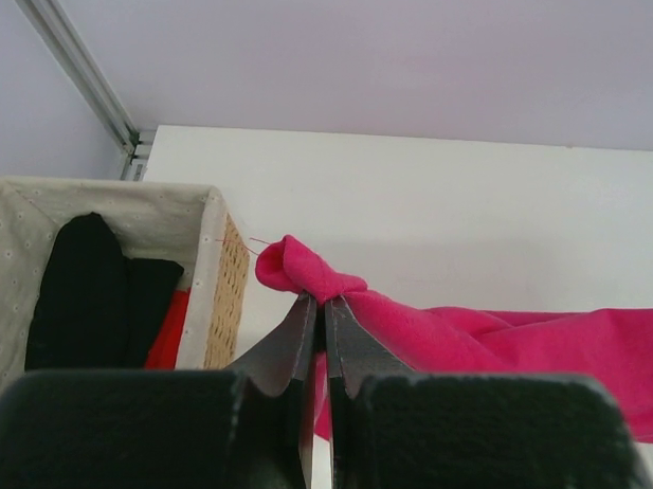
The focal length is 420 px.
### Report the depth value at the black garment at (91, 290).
49.3 cm.

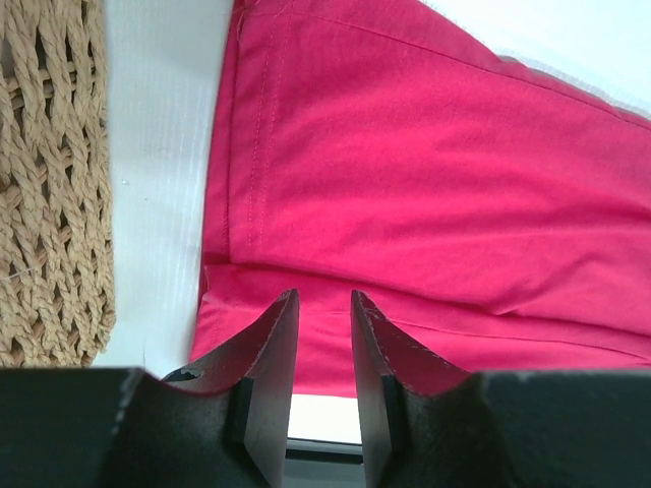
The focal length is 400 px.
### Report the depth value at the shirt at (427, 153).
22.0 cm.

